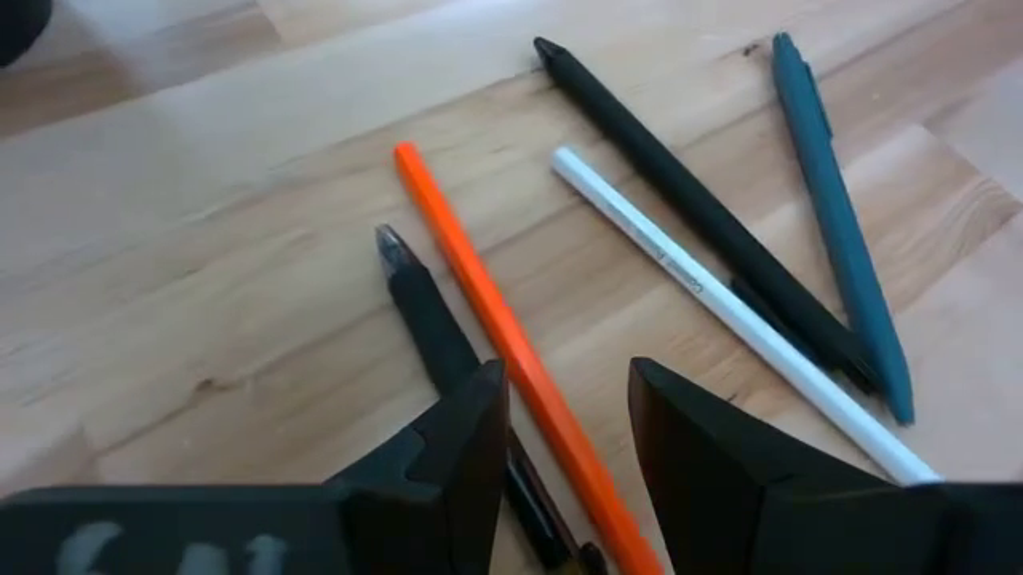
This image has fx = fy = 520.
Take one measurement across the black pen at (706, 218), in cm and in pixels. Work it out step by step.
Real span ≈ 14.5 cm
Endpoints: (536, 48), (877, 389)
Span in the image = √((877 - 536)² + (389 - 48)²) = 482 px
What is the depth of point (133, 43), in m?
0.165
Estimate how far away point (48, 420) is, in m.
0.110
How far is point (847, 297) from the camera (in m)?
0.144
